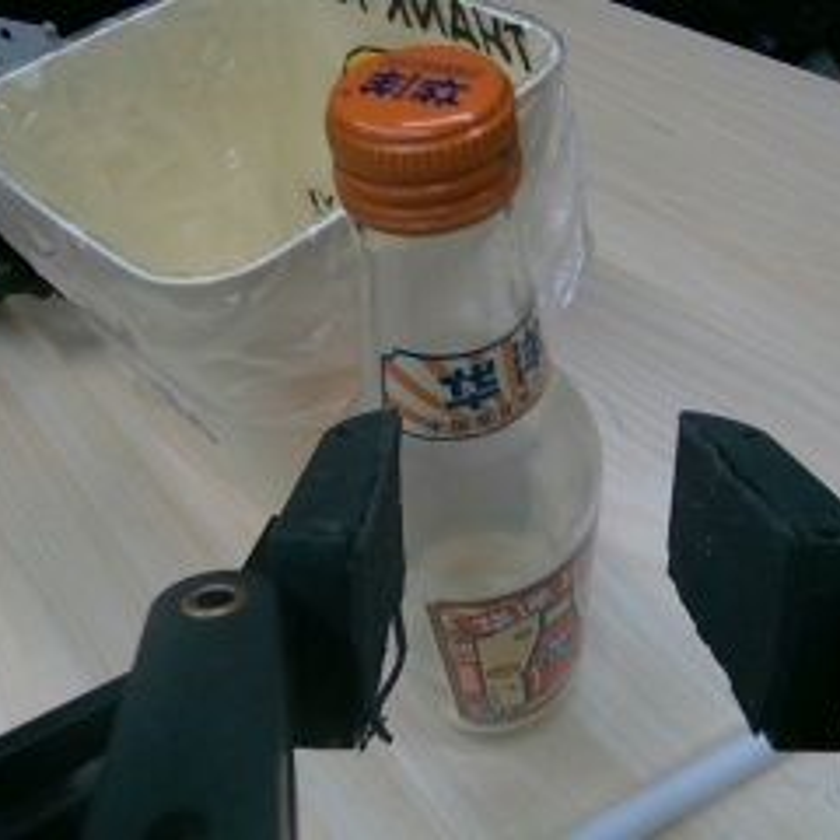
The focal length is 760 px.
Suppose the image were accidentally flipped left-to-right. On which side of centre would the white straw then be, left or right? left
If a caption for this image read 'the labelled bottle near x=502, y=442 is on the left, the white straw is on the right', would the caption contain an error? no
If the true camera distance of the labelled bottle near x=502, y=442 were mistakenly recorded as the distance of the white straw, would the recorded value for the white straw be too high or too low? too low
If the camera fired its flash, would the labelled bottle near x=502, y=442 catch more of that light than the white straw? yes
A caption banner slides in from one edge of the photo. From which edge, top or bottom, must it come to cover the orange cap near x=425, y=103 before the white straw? top
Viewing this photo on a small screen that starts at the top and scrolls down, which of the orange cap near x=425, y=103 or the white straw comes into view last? the white straw
